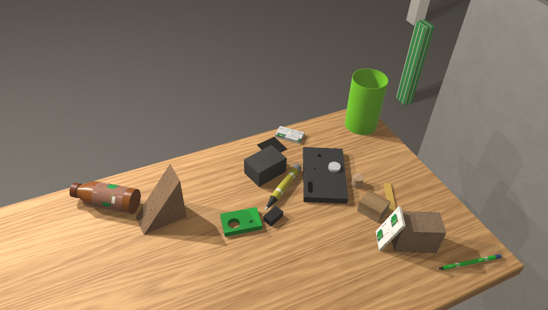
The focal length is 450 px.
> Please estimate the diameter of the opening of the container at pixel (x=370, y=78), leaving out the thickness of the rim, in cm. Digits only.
8.0
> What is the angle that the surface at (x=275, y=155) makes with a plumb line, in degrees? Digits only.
90
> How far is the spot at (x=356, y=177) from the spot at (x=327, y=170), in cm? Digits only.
6.5
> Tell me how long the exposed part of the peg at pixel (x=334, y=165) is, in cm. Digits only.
0.7
